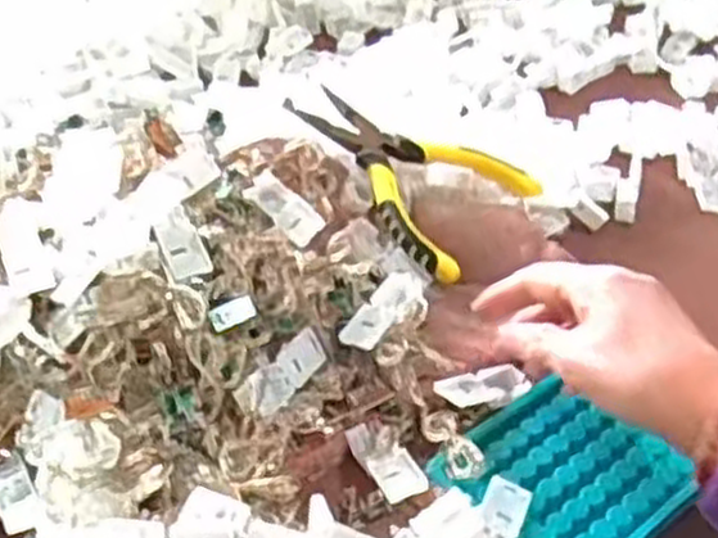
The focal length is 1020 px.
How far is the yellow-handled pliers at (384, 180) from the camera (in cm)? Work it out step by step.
Opposite edges: (284, 104), (462, 272)
True size across the line of sight ≈ 14.6 cm
Size in pixels = √((462 − 284)² + (272 − 104)²) = 245 px
Depth = focal length × true size ÷ size in pixels = 1020 × 14.6 ÷ 245 = 60.8 cm
